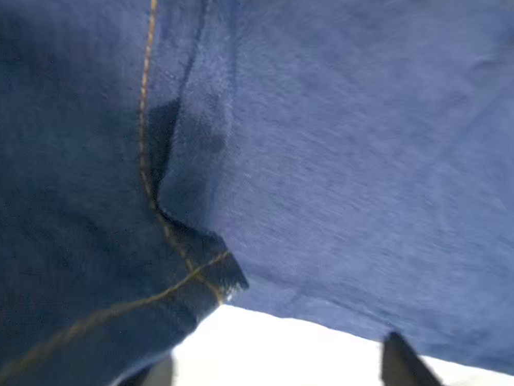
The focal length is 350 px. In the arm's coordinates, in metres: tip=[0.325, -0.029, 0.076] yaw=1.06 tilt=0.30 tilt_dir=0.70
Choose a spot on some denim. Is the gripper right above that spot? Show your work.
Denim: at (358, 130)
Spot straight below the gripper: (229, 191)
Error right in the picture ~ 0.057 m
Error up in the picture ~ 0.019 m
Picture right, in the arm's axes = (cos(yaw), sin(yaw)) = (cos(1.06), sin(1.06)) = (0.489, 0.872)
Picture up, in the arm's axes = (-sin(yaw), cos(yaw)) = (-0.872, 0.489)
Move = error right * picture right + error up * picture up = 0.057 * (0.489, 0.872) + 0.019 * (-0.872, 0.489) = (0.011, 0.059) m
Goal = tip + move = (0.325, -0.029) + (0.011, 0.059) = (0.336, 0.030) m
Length of the move = sqrt(0.011**2 + 0.059**2) = 0.060 m
Lined up (within 0.02 m)? 0.060 >= 0.02, so no
